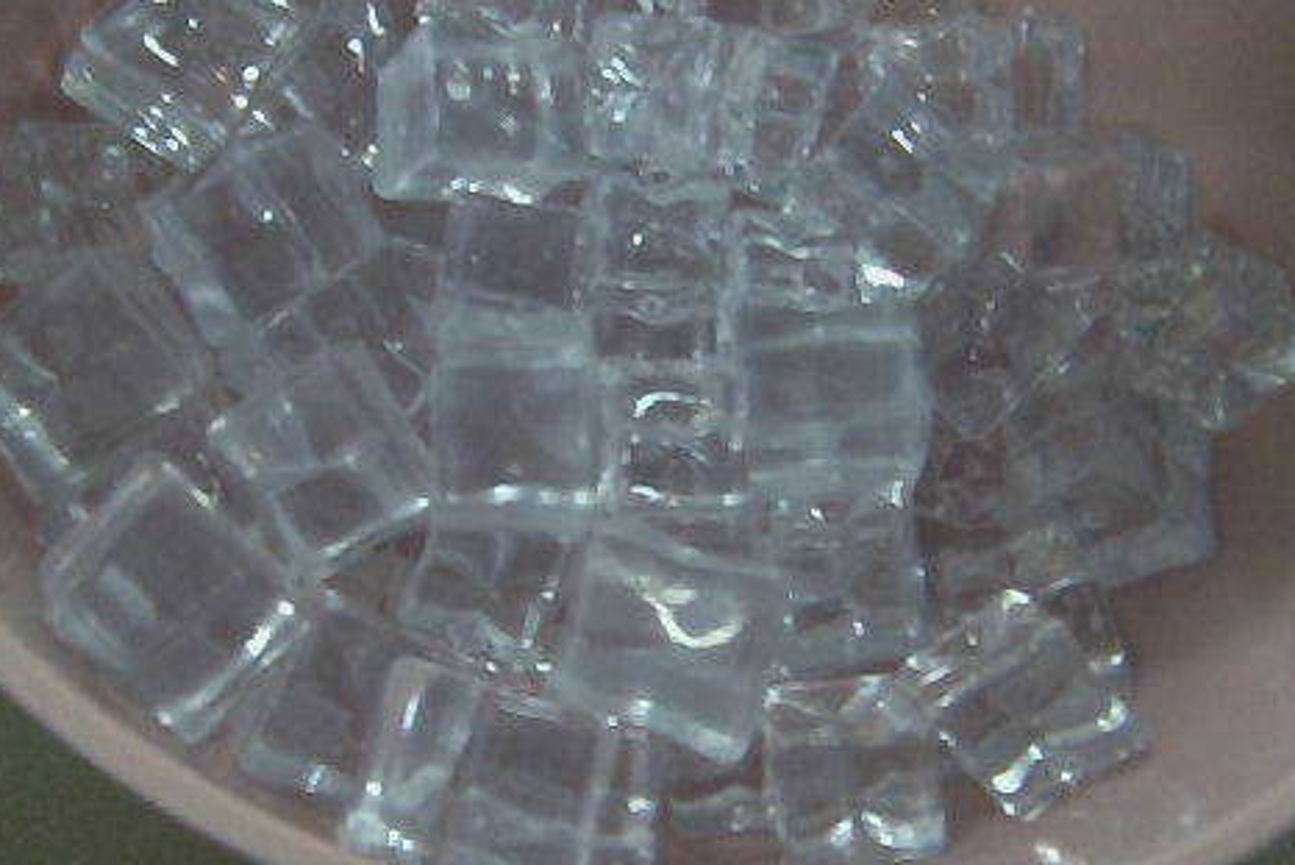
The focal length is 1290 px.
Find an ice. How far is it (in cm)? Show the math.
Pixel: (162, 593)
Endpoints: (85, 523), (250, 677)
Apparent span = √((250 − 85)² + (677 − 523)²) = 226 px
Real span ≈ 2.4 cm
Distance = focal length × real span / apparent span = 1290 × 2.4 / 226 = 13.7 cm
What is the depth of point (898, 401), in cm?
17.7
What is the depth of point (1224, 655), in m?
0.160
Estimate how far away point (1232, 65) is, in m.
0.191
